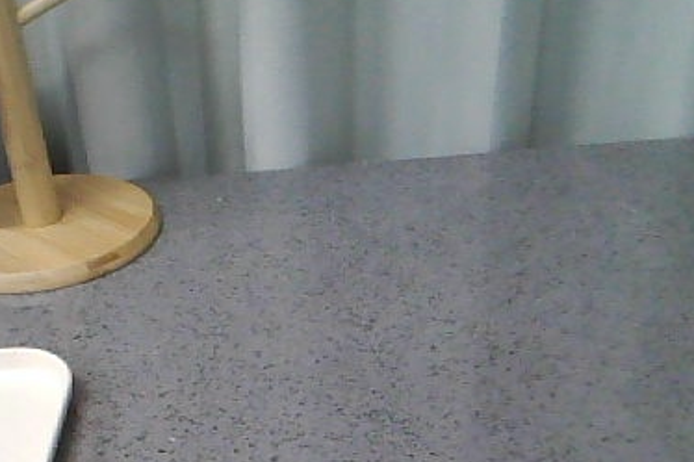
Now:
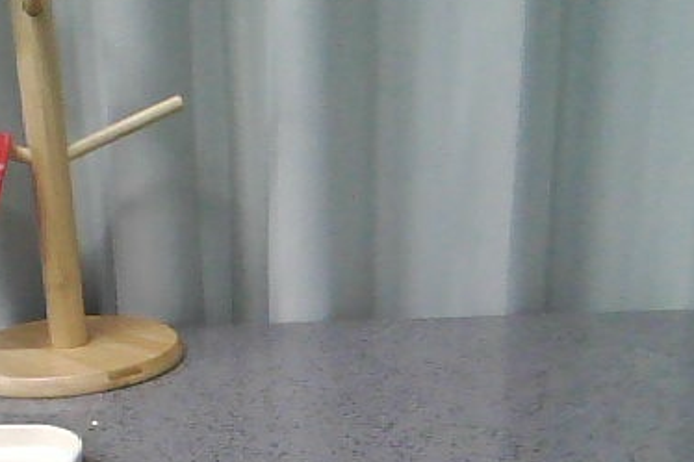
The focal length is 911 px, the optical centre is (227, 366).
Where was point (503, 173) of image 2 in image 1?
[493, 1]
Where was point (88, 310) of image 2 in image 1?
[56, 170]
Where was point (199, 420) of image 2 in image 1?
[182, 320]
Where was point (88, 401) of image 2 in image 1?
[69, 296]
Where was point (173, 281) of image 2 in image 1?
[143, 131]
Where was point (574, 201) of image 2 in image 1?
[566, 25]
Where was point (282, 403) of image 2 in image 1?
[264, 293]
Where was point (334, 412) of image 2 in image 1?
[316, 304]
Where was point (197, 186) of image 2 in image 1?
[162, 26]
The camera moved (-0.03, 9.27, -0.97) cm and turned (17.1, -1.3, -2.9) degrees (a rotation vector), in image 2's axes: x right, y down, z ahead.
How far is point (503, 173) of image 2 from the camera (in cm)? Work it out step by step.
Same point in image 1: (493, 1)
Lens distortion: small
With the camera's turn undone = (493, 1) rotated by (-17.1, 1.3, 2.9) degrees = (507, 302)
Disparity in y = 302 − 173 = 129 px
Pixels from centre = 302 − 366 = -64 px
Depth = (focal length × move down − pixels from centre × move ahead) / disparity = (911 × 9.27 − (-64) × (-0.97)) / 129 = (8444.97 − 62.08) / 129 = 8382.89 / 129 = 65.0 cm
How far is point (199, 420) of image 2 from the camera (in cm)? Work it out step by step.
Same point in image 1: (182, 320)
Lens distortion: small
With the camera's turn undone = (182, 320) rotated by (-17.1, 1.3, 2.9) degrees = (197, 595)
Disparity in y = 595 − 420 = 175 px
Pixels from centre = 595 − 366 = 229 px
Depth = (focal length × move down − pixels from centre × move ahead) / disparity = (911 × 9.27 − 229 × (-0.97)) / 175 = (8444.97 − (-222.13)) / 175 = 8667.1 / 175 = 49.5 cm
